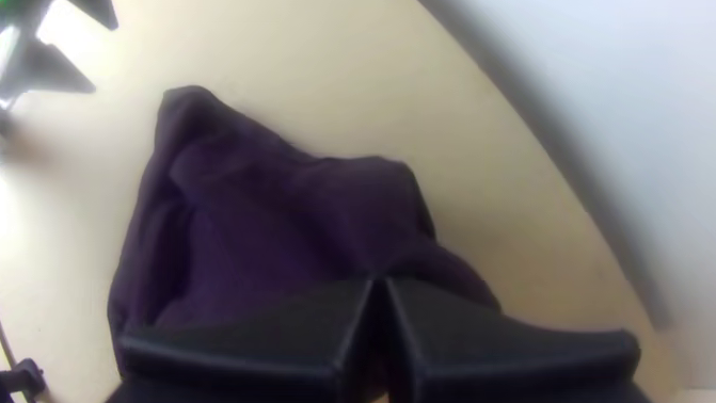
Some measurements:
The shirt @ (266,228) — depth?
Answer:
31.6cm
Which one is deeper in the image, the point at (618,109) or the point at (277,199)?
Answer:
the point at (618,109)
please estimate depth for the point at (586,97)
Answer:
52.2cm
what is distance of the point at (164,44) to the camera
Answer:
42.0cm
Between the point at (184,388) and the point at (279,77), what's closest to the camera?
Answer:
the point at (184,388)
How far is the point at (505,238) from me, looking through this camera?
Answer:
41.0cm
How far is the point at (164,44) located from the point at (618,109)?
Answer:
69.7cm
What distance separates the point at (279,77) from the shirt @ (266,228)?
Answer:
20.9cm
